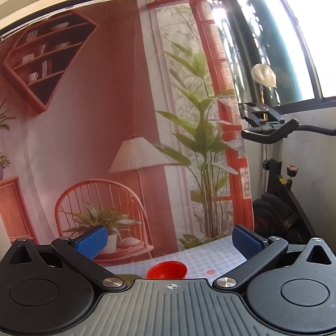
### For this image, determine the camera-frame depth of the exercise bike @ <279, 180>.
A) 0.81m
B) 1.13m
A

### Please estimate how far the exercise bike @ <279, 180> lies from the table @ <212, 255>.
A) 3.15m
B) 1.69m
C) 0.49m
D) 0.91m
C

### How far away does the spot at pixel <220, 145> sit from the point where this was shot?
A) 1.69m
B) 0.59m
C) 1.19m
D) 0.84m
D

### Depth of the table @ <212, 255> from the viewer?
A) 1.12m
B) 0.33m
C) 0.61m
C

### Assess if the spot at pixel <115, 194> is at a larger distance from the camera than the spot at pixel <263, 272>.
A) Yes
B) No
A

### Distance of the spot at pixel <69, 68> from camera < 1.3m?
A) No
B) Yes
B

